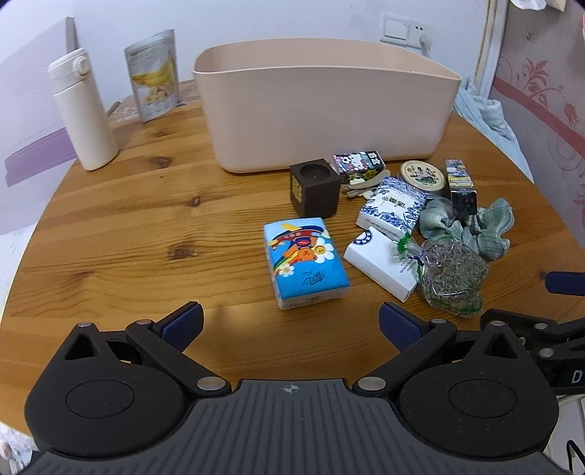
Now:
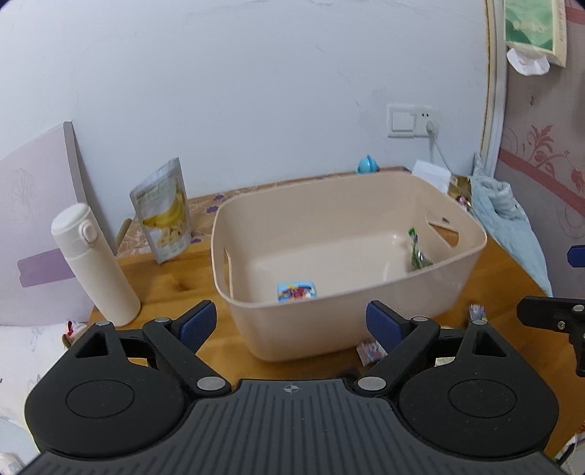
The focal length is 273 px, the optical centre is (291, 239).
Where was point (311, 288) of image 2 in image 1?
hidden
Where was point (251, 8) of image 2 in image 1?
out of view
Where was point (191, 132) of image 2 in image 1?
[187, 18]
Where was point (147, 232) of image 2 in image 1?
[135, 88]
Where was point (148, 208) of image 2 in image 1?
[139, 65]
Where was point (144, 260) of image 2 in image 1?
[129, 123]
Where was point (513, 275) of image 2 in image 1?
[500, 159]
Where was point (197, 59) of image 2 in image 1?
out of view
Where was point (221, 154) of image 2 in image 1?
[214, 39]
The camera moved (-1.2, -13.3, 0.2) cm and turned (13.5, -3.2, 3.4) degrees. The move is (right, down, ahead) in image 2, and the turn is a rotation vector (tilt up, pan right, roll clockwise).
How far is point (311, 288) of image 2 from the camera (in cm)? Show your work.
In image 1: hidden, so can't triangulate
Depth by eye ≈ 34.5 cm
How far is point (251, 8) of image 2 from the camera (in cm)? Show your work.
In image 1: out of view, so can't triangulate
Depth by eye ≈ 42.0 cm
